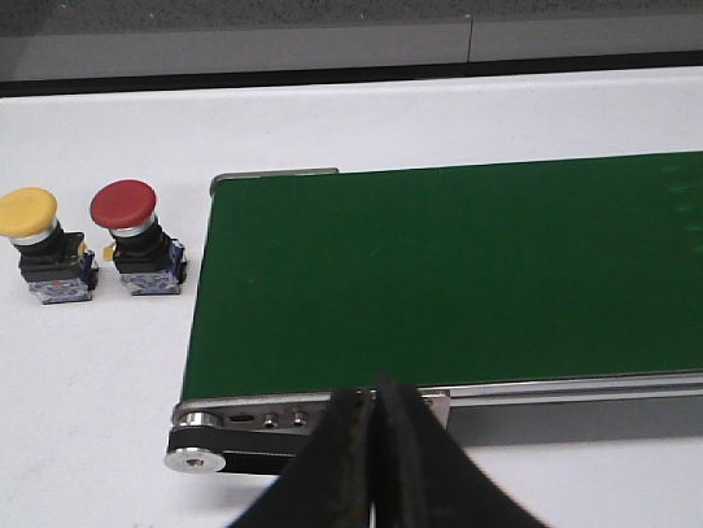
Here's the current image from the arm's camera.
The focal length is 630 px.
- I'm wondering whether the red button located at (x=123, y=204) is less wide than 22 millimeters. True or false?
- False
